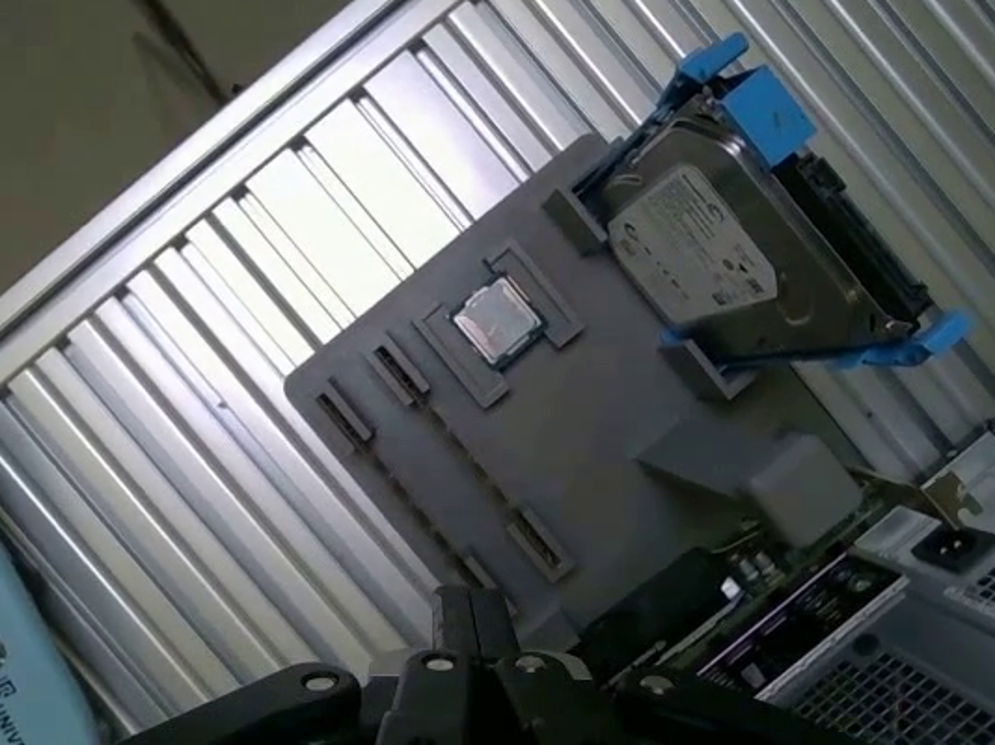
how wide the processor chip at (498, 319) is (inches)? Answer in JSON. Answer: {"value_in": 1.3}
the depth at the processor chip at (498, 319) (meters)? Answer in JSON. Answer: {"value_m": 0.360}
